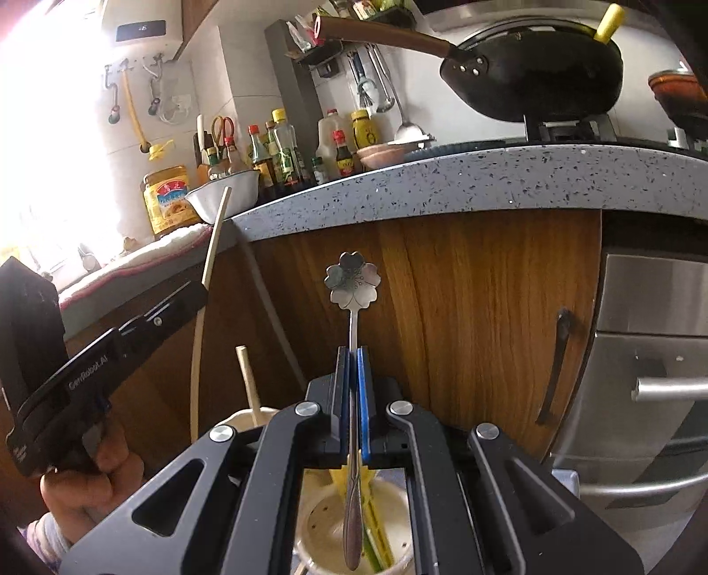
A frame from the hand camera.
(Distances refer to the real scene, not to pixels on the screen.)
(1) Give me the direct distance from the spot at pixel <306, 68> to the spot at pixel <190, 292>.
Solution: 100.2 cm
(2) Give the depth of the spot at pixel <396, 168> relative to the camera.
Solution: 19.8 cm
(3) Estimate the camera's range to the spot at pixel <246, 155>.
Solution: 70.8 cm
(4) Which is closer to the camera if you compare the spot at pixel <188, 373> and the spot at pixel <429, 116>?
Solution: The spot at pixel <188, 373>
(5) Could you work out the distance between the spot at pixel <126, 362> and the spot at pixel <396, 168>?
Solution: 22.0 cm
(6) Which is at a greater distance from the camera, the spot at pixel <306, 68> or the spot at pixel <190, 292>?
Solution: The spot at pixel <306, 68>
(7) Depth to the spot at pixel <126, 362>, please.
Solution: 9.4 cm
